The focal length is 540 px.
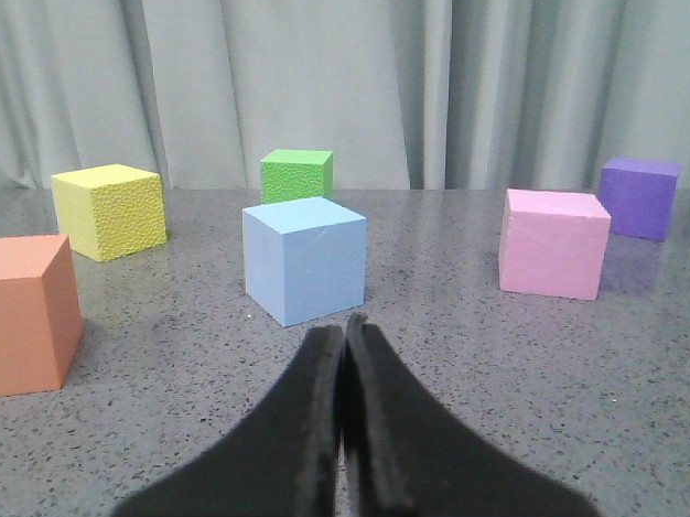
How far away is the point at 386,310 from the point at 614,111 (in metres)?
0.476

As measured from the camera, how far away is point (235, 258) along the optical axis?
1.425ft

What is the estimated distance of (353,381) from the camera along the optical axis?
0.338ft

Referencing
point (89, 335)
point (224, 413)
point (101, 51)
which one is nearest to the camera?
point (224, 413)

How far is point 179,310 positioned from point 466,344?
182mm

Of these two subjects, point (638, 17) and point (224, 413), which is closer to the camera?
point (224, 413)

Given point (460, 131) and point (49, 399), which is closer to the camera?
point (49, 399)

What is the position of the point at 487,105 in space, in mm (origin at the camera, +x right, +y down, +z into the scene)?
(168, -181, 633)

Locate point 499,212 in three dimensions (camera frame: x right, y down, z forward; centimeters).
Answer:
(16.1, -4.8, 56.4)

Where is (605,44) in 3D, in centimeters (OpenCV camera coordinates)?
(29.9, -24.6, 61.8)

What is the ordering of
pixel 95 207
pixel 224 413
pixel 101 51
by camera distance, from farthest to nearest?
1. pixel 101 51
2. pixel 95 207
3. pixel 224 413

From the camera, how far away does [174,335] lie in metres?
0.322

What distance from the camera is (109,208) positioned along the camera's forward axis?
1.363ft

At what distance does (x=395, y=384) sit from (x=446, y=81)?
22.89 inches

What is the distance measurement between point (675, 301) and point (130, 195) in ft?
1.330

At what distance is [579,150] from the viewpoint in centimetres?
65.7

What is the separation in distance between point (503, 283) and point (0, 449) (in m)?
0.304

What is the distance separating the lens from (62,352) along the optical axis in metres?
0.278

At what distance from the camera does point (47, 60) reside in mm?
579

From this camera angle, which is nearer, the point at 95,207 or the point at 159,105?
the point at 95,207

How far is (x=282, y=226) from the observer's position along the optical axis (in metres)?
0.322

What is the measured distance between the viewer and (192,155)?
24.51 inches

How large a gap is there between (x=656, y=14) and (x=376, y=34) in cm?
31.7
